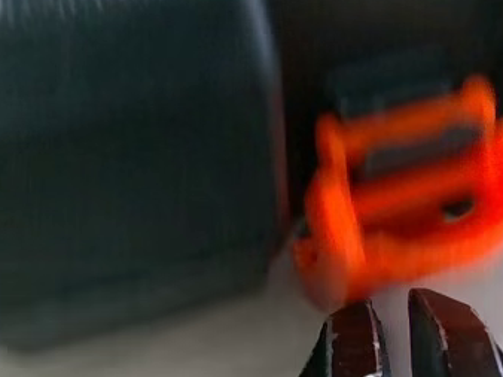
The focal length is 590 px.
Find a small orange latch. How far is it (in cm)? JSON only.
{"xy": [418, 197], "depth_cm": 8.0}
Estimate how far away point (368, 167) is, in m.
0.078
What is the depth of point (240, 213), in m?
0.075
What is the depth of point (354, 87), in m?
0.075
